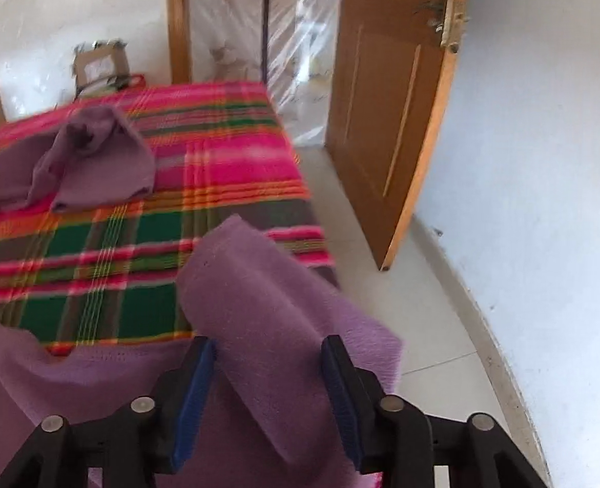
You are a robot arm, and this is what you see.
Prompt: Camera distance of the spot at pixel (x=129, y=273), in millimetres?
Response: Approx. 188mm.

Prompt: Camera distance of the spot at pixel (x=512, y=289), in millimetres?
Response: Approx. 822mm.

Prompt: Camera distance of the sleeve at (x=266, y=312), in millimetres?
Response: Approx. 126mm.

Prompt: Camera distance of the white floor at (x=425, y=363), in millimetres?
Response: Approx. 903mm.

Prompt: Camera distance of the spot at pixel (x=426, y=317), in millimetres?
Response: Approx. 1040mm.

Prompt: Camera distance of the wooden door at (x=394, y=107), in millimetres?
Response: Approx. 979mm.

